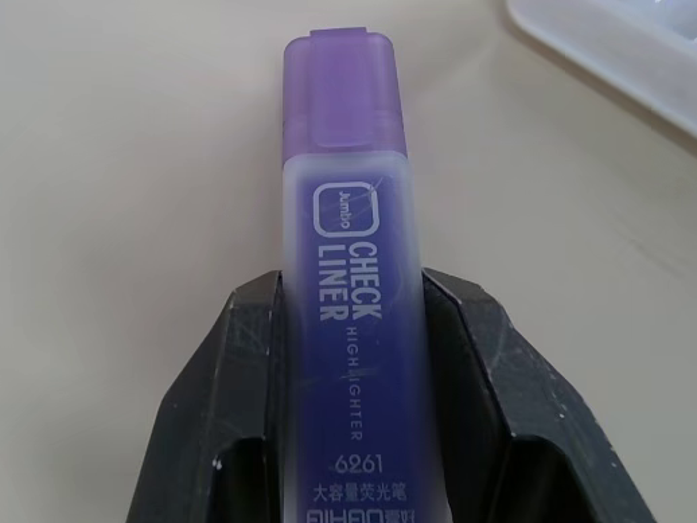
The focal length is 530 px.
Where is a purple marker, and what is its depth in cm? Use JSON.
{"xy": [365, 490], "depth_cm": 7.4}
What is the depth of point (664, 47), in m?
0.115
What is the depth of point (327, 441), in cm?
7.6
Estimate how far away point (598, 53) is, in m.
0.127
